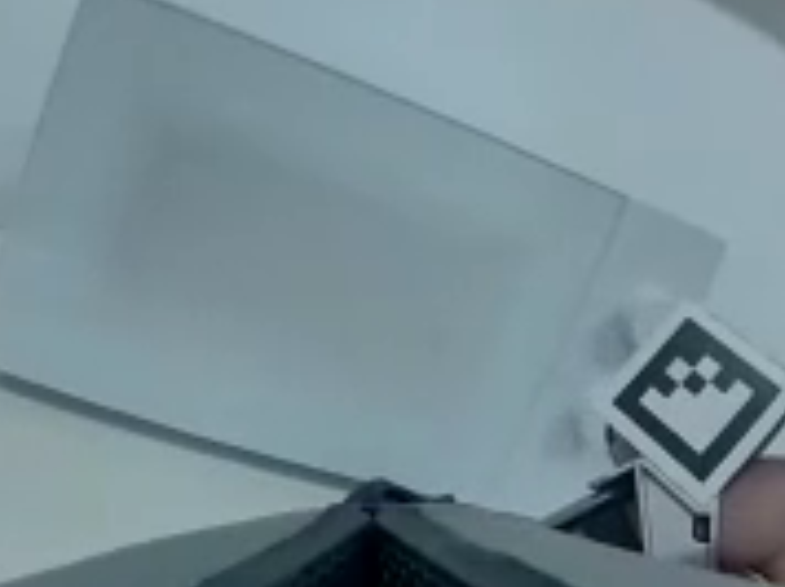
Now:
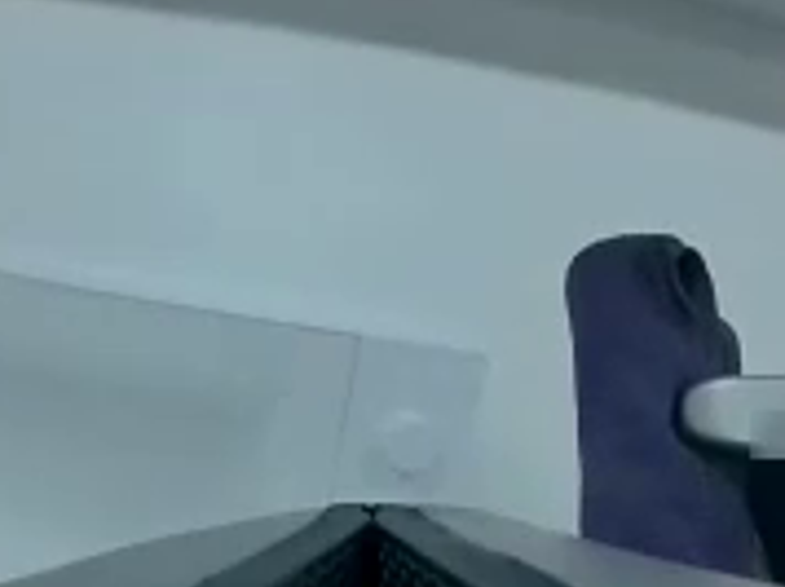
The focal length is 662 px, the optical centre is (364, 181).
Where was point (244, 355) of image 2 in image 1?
[518, 194]
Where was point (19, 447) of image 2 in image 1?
[225, 260]
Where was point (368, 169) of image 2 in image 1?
[511, 35]
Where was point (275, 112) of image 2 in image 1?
out of view
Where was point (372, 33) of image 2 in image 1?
out of view
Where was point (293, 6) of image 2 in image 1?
out of view
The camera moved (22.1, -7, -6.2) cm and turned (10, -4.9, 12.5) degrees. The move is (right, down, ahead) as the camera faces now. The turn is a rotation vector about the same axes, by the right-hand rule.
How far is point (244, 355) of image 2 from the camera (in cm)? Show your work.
Match in image 1: (518, 194)
Lens distortion: small
With the camera's turn undone = (518, 194) rotated by (-10, 4.9, -12.5) degrees = (593, 270)
Parallax in x = 593 - 244 = 349 px
Pixels from centre = 593 - 364 = 229 px
Depth = (focal length × move right - pixels from centre × move ahead) / parallax = (662 × 22.1 - 229 × (-6.2)) / 349 = (14630.2 - (-1419.8)) / 349 = 16050 / 349 = 46.0 cm
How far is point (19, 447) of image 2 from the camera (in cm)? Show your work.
Match in image 1: (225, 260)
Lens distortion: too large to triangulate
Estimated depth ≈ 43.7 cm
